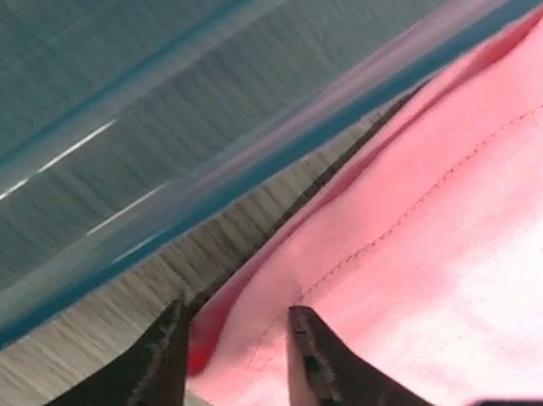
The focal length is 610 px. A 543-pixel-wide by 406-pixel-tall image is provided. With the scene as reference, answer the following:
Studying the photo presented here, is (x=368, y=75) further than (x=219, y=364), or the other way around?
(x=219, y=364)

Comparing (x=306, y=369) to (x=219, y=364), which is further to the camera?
(x=219, y=364)

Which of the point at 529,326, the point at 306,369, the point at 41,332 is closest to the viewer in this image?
the point at 306,369

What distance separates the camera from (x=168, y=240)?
14.2 centimetres

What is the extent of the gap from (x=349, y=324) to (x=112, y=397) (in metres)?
0.084

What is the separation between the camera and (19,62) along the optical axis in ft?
0.401

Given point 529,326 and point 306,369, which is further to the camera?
point 529,326

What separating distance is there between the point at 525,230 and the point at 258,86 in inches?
3.12

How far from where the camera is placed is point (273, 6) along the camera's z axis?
0.128 m

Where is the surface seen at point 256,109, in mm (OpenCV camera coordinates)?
(-3, -20, 135)

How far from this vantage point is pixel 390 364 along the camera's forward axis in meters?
0.166

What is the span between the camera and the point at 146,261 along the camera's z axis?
14.3 cm

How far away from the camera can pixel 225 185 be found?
14.0cm

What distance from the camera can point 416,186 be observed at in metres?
0.147

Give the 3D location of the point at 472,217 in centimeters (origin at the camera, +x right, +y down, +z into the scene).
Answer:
(5.0, 0.4, 15.3)

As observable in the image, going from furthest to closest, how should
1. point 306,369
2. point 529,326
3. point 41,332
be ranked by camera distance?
point 529,326 > point 41,332 > point 306,369

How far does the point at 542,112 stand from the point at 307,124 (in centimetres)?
5.6

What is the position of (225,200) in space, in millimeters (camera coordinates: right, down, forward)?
(-11, 0, 141)

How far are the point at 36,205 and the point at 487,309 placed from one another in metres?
0.119

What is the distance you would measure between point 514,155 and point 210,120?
2.90 inches

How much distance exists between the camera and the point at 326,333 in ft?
0.401

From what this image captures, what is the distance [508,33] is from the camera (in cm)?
13.9
